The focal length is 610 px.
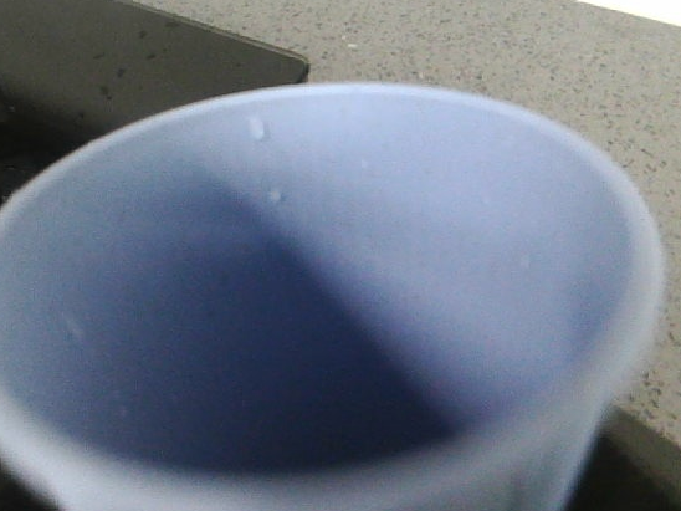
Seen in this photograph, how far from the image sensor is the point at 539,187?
0.100 meters

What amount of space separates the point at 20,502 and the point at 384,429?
7.7cm

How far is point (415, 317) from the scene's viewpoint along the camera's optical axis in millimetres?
119

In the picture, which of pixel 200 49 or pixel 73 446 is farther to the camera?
pixel 200 49

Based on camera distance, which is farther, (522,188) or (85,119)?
(85,119)

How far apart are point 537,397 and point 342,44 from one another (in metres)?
0.239

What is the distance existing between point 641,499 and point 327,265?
66 mm

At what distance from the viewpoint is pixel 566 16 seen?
312 mm

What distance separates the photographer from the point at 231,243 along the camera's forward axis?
0.112 m

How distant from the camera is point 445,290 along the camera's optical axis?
11.4 cm

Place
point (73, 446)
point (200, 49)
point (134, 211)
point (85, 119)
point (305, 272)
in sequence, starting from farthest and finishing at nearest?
point (200, 49)
point (85, 119)
point (305, 272)
point (134, 211)
point (73, 446)

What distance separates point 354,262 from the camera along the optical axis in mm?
119

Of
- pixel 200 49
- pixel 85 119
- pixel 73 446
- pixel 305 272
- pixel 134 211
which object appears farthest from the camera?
pixel 200 49

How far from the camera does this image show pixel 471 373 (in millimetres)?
114

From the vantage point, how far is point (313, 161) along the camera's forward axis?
0.363 ft

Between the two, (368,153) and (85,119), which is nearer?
(368,153)

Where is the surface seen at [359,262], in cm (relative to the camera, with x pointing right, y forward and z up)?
(0.4, 11.9, -0.1)

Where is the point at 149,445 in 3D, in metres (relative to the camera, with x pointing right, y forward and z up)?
(-0.032, 0.102, -0.032)

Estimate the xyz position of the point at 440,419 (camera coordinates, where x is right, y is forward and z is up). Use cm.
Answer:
(2.0, 12.3, -3.3)

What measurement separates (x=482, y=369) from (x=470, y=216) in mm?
28

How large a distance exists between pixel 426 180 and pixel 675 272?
0.501 feet

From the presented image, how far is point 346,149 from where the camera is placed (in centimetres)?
11.0

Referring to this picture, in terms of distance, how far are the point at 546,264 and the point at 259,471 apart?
71mm
